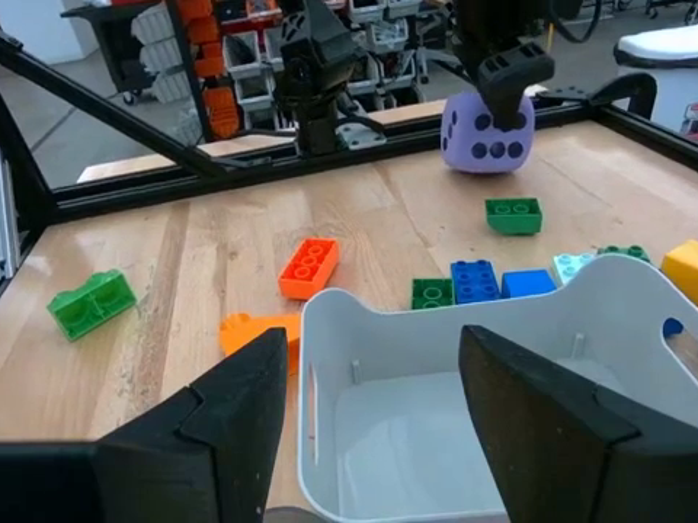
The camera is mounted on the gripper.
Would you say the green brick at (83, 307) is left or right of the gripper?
left
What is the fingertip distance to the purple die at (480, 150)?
~421 millimetres
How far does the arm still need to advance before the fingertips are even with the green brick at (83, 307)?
~260 millimetres
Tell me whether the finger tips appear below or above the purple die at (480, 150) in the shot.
below
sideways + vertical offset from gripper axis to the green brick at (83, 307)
left: 216 millimetres and down: 117 millimetres
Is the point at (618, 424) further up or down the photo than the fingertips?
down
